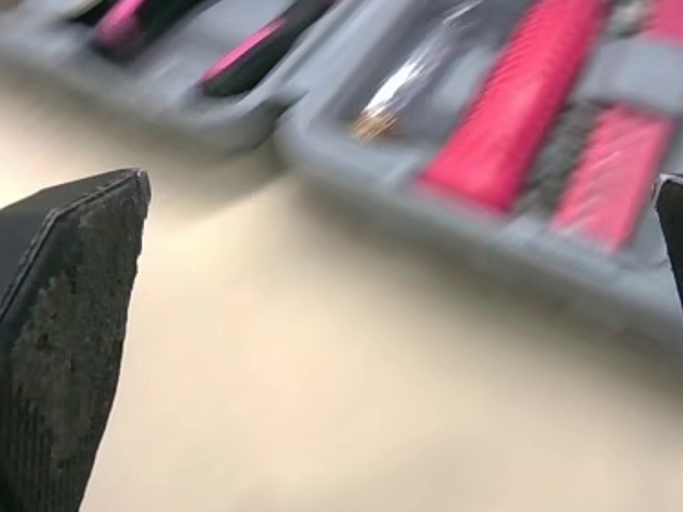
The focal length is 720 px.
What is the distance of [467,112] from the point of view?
7.32 inches

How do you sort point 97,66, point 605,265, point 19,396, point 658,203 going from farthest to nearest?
point 97,66
point 605,265
point 658,203
point 19,396

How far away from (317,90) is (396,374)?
3.09 inches

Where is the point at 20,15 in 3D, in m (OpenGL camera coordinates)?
(-0.096, 0.073, -0.216)

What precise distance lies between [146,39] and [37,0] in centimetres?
4.3

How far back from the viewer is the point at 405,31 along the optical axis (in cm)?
20.4

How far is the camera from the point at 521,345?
0.494 ft

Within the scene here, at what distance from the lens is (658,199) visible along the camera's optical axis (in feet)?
0.32

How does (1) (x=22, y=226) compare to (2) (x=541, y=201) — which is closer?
(1) (x=22, y=226)

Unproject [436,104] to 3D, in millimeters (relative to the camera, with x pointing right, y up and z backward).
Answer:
(25, 40, -188)

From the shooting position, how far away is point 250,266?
16.6cm

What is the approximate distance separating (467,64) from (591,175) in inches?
2.08

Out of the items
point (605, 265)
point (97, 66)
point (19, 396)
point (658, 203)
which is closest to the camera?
point (19, 396)

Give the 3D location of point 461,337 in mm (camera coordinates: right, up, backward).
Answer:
(26, -17, -152)

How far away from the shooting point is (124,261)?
0.09 meters

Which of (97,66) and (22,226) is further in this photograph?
(97,66)

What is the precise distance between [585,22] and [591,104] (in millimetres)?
33

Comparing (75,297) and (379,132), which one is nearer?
(75,297)

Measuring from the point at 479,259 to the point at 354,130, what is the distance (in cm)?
4.6

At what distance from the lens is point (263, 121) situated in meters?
0.19

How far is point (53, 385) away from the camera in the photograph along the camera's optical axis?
0.07 meters

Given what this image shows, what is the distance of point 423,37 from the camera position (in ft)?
0.66

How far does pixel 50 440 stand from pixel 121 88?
0.14 m
